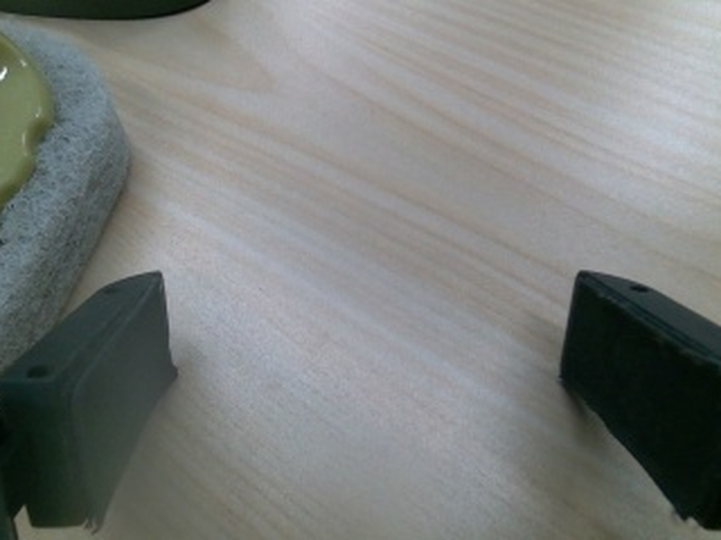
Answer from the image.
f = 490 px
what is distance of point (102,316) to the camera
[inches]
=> Around 2.8 inches.
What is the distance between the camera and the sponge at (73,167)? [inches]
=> Estimated at 3.9 inches.
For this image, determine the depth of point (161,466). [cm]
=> About 9.0 centimeters.
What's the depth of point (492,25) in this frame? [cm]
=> 15.8 centimeters or so.
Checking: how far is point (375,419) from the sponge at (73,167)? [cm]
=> Roughly 8.2 centimeters in a straight line.
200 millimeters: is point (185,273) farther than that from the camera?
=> Nope.
